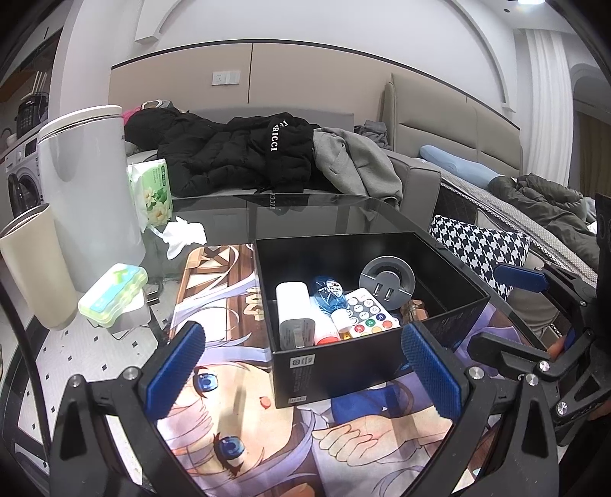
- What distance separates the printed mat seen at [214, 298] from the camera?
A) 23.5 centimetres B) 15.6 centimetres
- A
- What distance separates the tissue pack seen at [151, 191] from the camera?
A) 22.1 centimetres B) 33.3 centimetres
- B
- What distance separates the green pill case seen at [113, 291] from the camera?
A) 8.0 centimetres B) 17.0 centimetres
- B
